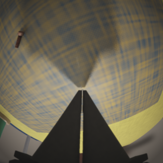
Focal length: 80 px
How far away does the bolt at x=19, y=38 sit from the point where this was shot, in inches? Its depth is about 2.2 in.
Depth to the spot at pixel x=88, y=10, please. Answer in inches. The depth is 1.9 in.
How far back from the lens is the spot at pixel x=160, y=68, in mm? Somewhere near 80 mm.
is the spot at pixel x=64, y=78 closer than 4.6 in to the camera yep
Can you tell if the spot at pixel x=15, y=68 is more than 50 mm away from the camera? yep
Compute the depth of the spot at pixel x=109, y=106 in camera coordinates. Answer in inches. Depth: 4.8 in.
